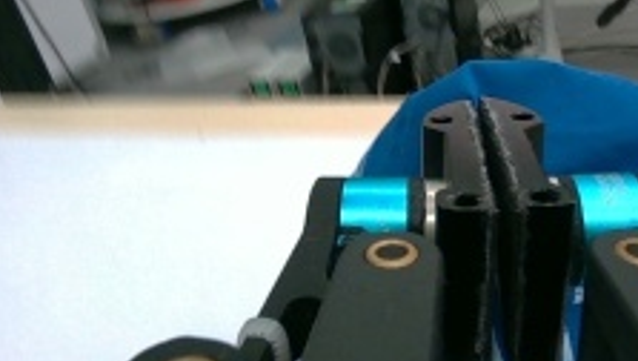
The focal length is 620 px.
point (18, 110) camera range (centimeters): 56
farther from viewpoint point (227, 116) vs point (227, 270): point (227, 116)
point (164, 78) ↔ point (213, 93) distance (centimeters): 31
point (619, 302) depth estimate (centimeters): 6
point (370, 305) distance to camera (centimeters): 6
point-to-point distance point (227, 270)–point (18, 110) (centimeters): 35
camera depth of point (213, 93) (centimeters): 227
